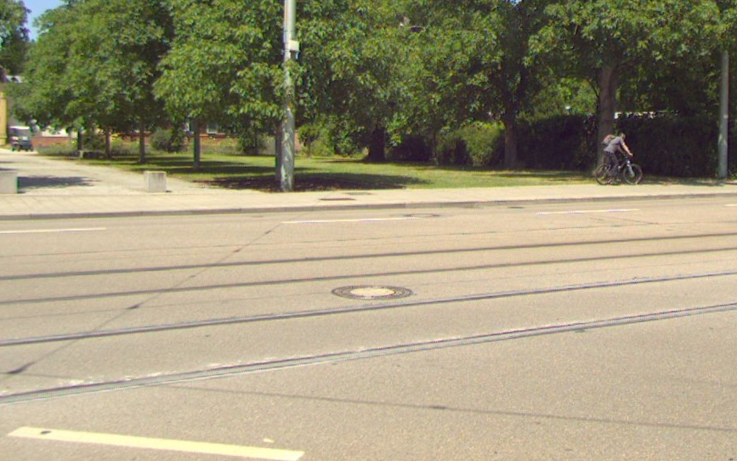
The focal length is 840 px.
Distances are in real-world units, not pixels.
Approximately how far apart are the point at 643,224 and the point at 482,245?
3.94 metres

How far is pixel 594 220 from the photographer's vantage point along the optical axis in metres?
13.8

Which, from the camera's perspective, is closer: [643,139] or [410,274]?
[410,274]

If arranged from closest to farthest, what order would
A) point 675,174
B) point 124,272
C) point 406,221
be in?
point 124,272 → point 406,221 → point 675,174

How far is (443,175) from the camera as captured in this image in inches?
971

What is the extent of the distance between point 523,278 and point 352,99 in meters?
17.3

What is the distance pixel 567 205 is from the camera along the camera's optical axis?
53.9 feet

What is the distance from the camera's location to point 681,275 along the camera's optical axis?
8600 millimetres

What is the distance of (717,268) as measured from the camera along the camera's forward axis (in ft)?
29.6

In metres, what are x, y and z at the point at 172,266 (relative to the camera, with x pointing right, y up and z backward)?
(-1.96, -0.33, -8.65)

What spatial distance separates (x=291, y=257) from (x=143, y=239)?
2389 millimetres

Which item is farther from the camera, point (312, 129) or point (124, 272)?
point (312, 129)

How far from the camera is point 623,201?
17741 mm

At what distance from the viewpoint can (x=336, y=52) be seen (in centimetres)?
2257

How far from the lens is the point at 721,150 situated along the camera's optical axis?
3139 centimetres

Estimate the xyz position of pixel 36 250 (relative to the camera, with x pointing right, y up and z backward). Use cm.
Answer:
(-369, -19, -970)

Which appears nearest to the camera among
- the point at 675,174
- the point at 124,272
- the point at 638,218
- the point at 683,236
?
the point at 124,272

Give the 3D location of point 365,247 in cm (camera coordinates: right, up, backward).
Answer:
(-2, -19, -1022)

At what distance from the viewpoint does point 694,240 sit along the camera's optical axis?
37.7 ft

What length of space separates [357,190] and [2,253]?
10428 millimetres

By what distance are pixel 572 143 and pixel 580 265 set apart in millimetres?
29152

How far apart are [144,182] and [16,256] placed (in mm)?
10871

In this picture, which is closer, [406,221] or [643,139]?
[406,221]
